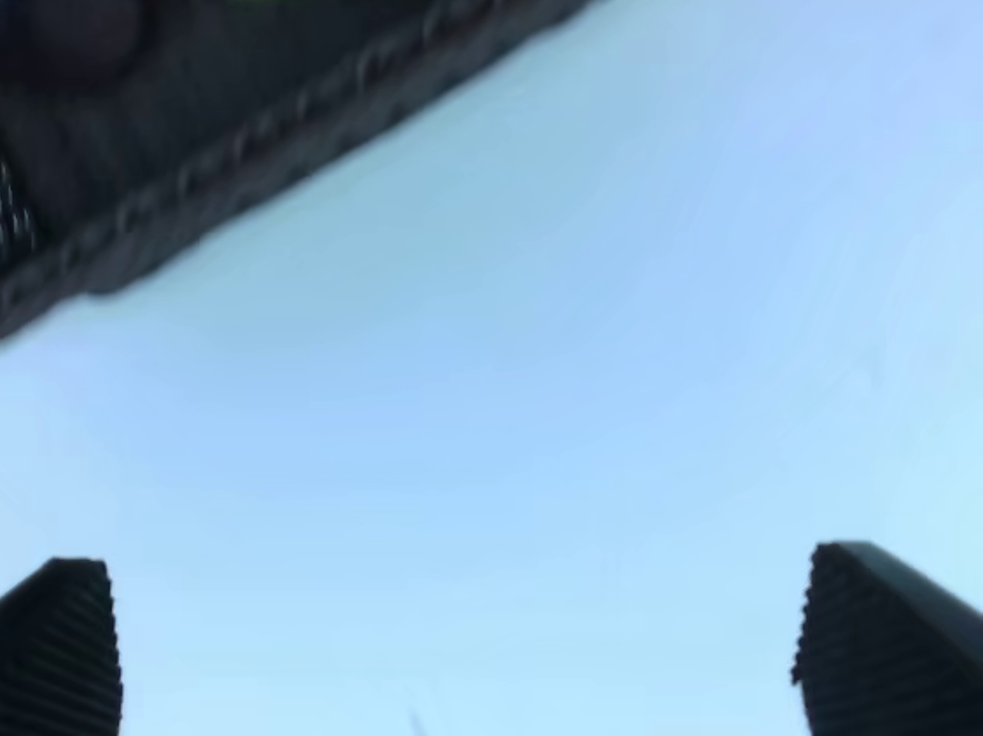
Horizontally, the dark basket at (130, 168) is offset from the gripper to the left.
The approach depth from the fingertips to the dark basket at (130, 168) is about 28.2cm.
